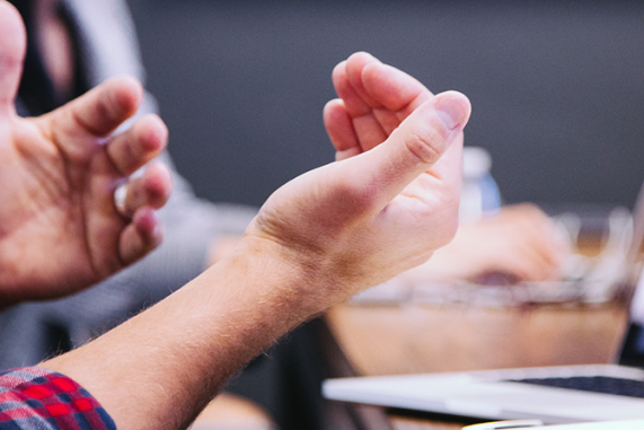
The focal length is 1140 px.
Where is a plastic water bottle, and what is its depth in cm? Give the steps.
Location: (477, 186)
Edges: (475, 147), (478, 218)
Apparent size = sqrt((478 - 475)**2 + (218 - 147)**2) = 71 px
Actual size ~ 9.1 cm
Depth = focal length * actual size / apparent size = 1140 * 9.1 / 71 = 146.1 cm
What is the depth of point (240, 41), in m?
2.07
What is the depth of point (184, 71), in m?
2.07
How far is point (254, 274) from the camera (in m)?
0.63
